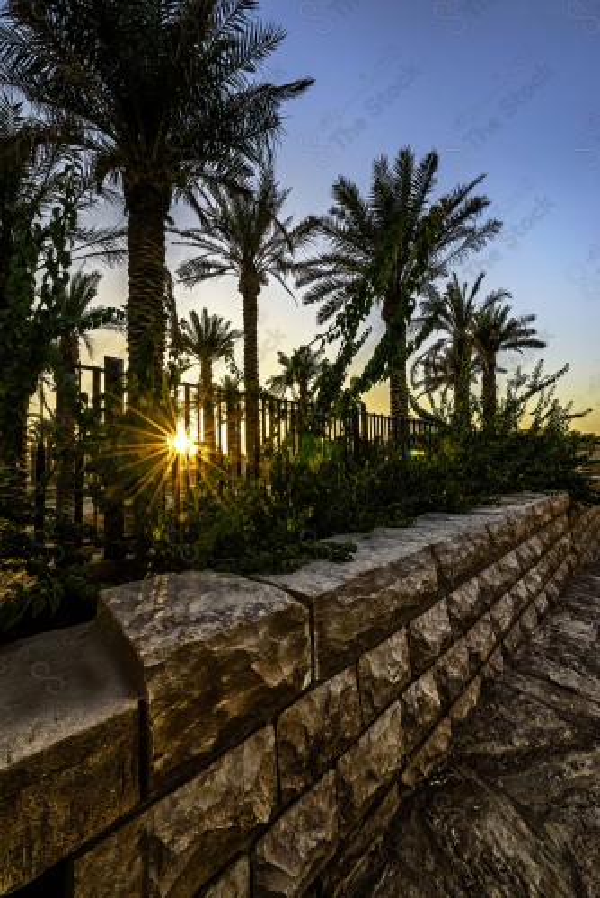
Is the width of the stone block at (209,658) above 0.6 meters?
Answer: No
